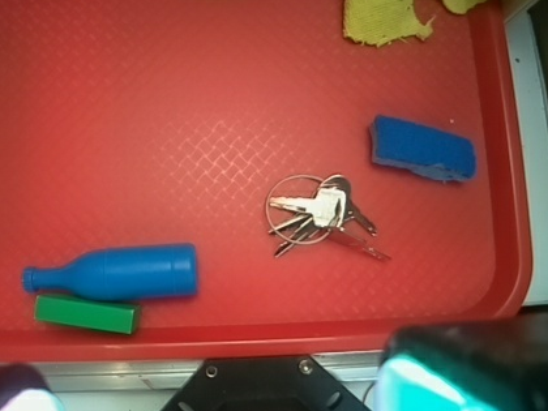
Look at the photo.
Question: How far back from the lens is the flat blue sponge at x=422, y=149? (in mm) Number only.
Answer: 288

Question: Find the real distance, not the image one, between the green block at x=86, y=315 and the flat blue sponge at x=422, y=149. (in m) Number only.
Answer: 0.233

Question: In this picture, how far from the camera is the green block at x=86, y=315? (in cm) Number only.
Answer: 24.1

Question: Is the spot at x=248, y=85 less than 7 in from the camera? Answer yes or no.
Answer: No

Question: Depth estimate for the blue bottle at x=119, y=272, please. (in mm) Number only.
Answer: 243

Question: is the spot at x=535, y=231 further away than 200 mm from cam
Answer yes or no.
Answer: Yes

